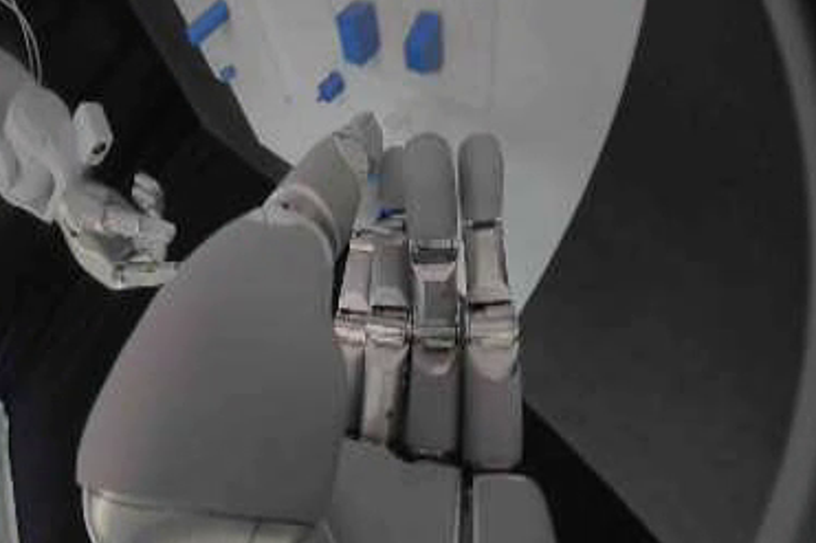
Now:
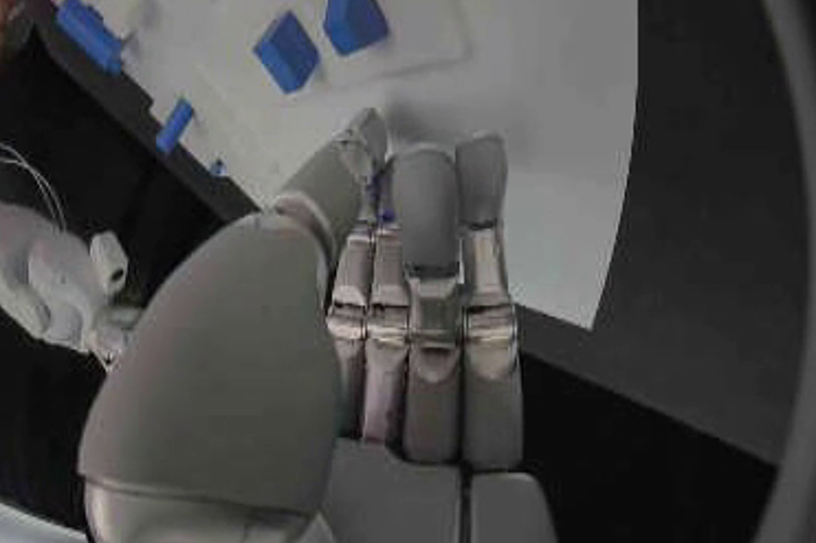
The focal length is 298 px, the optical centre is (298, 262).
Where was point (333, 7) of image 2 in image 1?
[416, 34]
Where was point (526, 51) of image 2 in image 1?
[527, 130]
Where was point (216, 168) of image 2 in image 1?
[225, 74]
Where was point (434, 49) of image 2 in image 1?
[468, 95]
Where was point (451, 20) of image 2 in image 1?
[488, 87]
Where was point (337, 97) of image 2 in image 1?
[377, 77]
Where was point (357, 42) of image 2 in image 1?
[423, 69]
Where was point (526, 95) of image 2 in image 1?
[517, 154]
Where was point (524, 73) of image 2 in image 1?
[520, 141]
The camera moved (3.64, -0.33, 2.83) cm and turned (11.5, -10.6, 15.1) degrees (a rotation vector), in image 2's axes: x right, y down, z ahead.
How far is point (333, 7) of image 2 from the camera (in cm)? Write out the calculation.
In image 1: (416, 34)
Lens distortion: too large to triangulate
Depth ≈ 7.4 cm
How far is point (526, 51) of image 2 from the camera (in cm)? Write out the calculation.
In image 1: (527, 130)
Lens distortion: too large to triangulate
Depth ≈ 6.3 cm
